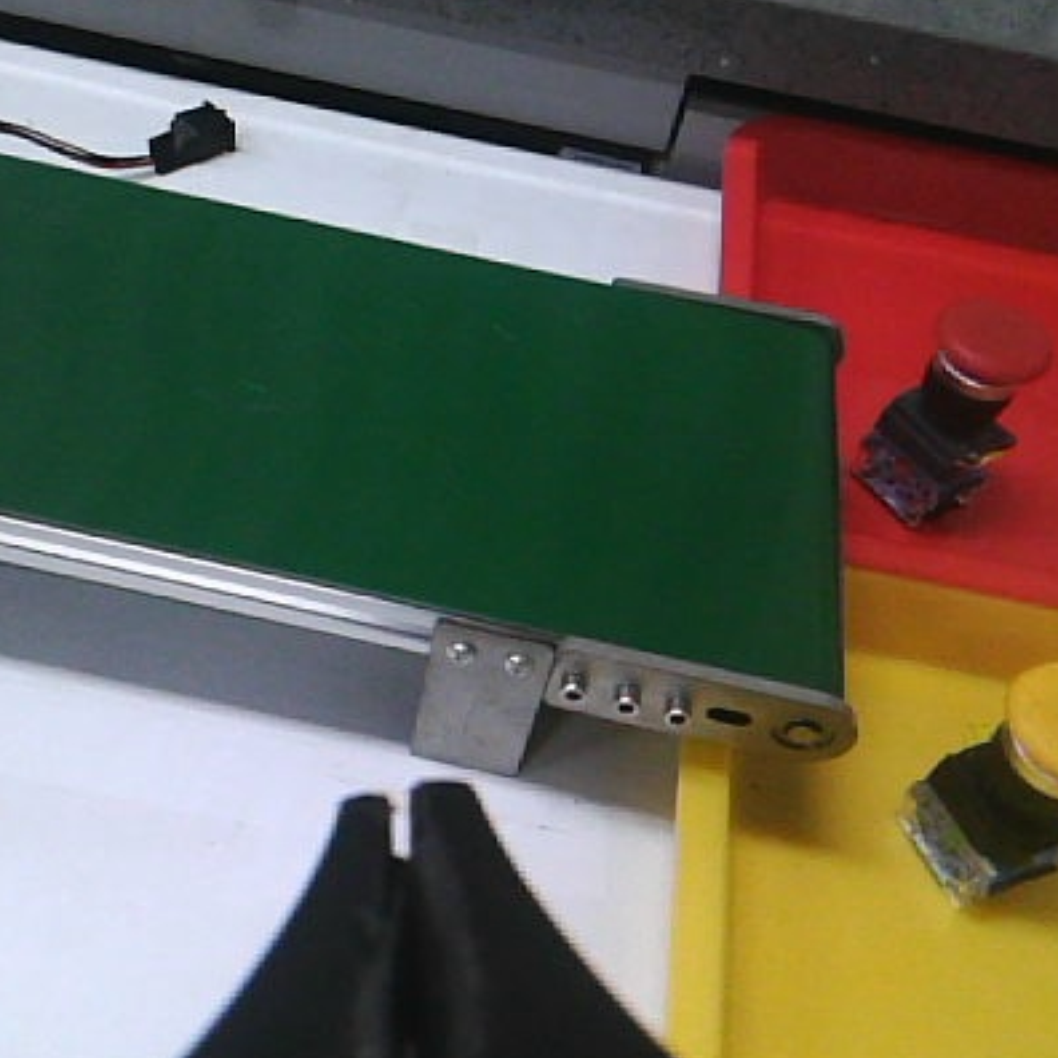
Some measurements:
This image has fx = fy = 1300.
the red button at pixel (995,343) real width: 3.5 cm
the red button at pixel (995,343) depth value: 42.1 cm
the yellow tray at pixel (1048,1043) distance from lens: 35.7 cm
